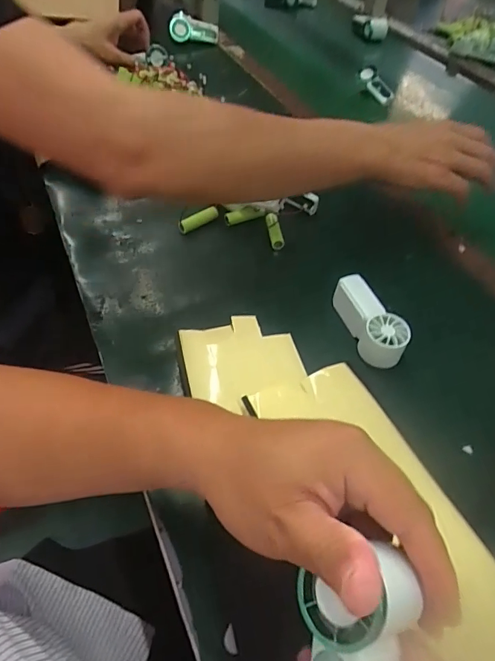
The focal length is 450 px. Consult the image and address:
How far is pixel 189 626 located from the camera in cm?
27.9

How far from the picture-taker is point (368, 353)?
41.6 cm

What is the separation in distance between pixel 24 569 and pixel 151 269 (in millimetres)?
304

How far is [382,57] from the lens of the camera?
1083 millimetres

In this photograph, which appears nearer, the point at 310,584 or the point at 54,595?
the point at 310,584

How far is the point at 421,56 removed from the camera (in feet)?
3.442

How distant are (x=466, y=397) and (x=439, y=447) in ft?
0.172

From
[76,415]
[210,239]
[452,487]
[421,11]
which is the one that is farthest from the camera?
[421,11]

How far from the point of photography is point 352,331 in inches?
16.95

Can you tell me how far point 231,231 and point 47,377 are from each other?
11.72 inches

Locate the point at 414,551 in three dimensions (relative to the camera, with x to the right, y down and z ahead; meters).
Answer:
(0.073, 0.096, 0.196)

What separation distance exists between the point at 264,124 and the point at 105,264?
0.708 feet

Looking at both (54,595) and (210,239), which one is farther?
(210,239)

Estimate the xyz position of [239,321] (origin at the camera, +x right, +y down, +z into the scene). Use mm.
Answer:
(-7, -9, 427)

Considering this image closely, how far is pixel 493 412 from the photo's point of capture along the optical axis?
386 millimetres

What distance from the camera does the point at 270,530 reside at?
0.193 metres

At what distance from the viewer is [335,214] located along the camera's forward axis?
1.805ft

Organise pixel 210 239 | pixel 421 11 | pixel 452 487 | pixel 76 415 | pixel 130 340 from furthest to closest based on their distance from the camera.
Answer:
pixel 421 11 > pixel 210 239 > pixel 130 340 > pixel 452 487 > pixel 76 415

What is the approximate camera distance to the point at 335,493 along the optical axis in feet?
0.643

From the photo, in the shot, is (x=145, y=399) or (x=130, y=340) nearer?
(x=145, y=399)

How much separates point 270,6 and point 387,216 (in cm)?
102.6

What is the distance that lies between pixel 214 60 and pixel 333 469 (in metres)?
0.954

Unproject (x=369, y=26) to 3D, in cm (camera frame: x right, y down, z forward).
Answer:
(28.5, -71.1, 104.8)
